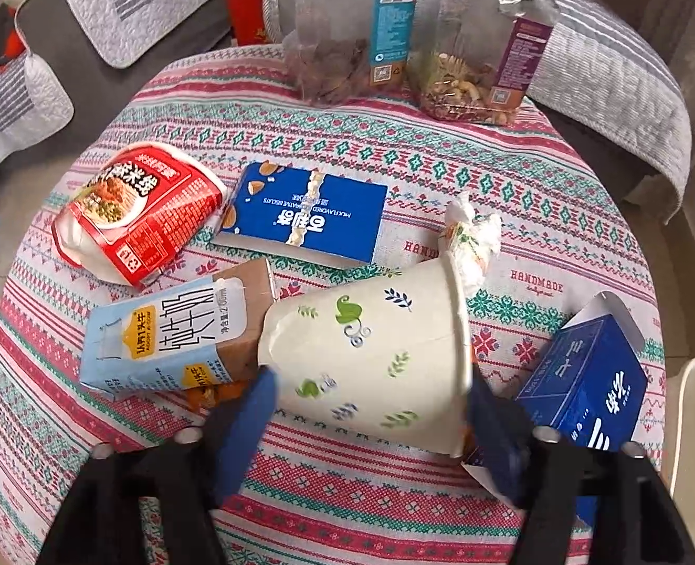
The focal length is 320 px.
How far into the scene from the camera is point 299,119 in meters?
0.242

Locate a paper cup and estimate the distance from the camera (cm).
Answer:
(375,346), 11.3 cm

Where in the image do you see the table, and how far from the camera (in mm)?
(322, 520), 136 mm

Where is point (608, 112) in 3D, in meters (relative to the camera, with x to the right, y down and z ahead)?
(0.293, -0.199, 0.240)

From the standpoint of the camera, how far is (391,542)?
129mm

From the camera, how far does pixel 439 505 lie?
0.137 meters

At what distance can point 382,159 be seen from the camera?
0.220 meters

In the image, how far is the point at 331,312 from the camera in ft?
0.405

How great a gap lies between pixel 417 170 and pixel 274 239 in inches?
4.44

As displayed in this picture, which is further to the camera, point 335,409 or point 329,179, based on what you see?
point 329,179

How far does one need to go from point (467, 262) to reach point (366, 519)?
0.149 meters

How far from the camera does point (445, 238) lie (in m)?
0.177

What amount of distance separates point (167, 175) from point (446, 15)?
0.224 m

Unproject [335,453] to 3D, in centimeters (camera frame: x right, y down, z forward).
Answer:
(-0.7, 8.9, 15.1)

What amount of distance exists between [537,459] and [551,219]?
7.99 inches

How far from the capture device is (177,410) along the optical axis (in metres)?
0.159

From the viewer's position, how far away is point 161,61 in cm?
55.6

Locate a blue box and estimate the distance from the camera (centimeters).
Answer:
(585, 383), 11.1 centimeters

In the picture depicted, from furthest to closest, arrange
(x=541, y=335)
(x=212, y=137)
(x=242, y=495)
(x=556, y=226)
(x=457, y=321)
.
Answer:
(x=212, y=137) → (x=556, y=226) → (x=541, y=335) → (x=242, y=495) → (x=457, y=321)

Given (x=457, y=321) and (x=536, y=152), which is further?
(x=536, y=152)

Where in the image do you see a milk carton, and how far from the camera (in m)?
(165, 341), 0.136 m
